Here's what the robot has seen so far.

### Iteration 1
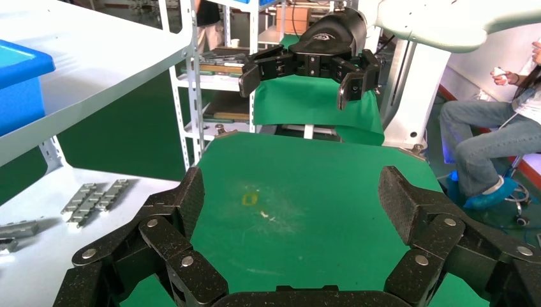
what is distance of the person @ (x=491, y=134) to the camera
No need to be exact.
135 cm

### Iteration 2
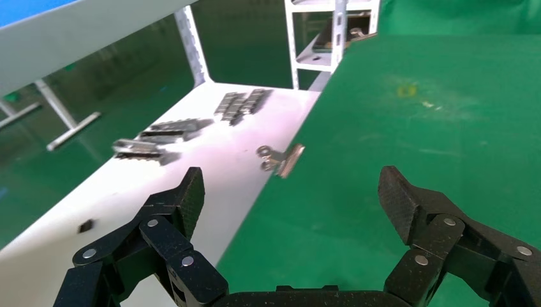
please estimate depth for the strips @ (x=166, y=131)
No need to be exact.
64 cm
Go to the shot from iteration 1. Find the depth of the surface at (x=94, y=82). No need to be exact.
38 cm
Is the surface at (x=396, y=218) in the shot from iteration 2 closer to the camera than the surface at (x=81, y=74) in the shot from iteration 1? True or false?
true
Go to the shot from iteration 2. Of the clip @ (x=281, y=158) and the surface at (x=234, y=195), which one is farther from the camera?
the surface at (x=234, y=195)
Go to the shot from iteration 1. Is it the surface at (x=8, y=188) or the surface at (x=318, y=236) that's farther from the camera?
the surface at (x=8, y=188)
